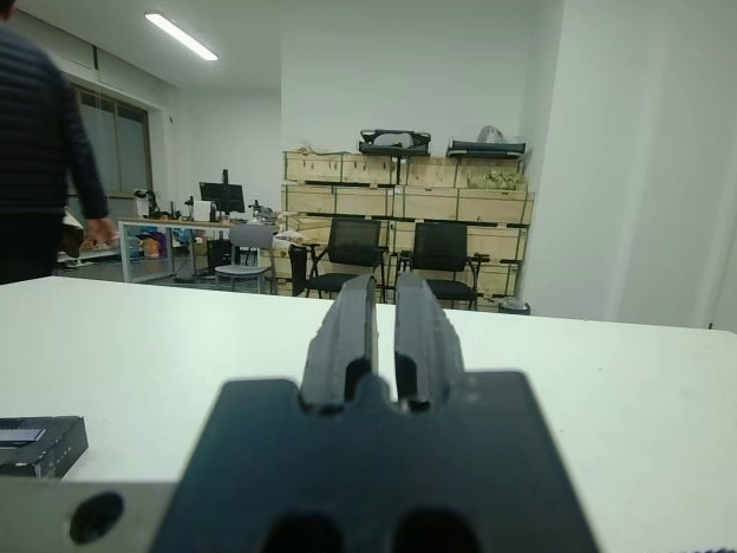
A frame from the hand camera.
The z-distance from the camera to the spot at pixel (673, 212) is 6.8 feet.
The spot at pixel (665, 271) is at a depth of 7.0 feet.
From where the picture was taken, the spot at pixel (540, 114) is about 7.9 feet away.
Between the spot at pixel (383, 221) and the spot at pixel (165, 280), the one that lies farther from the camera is the spot at pixel (165, 280).
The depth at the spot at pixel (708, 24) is 6.2 feet.
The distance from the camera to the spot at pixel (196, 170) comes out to 17.7 feet.
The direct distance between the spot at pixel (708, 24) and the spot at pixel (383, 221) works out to 7.7 feet.
